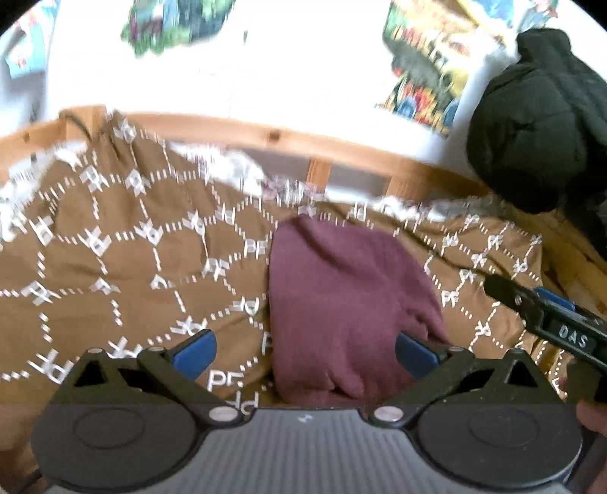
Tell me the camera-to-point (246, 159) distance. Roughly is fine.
52 cm
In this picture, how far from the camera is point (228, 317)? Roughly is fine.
30 cm
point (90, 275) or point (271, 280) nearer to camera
point (90, 275)
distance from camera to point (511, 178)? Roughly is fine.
38 cm
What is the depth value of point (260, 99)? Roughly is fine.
52 cm
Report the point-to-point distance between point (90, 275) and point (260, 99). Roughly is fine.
49 cm
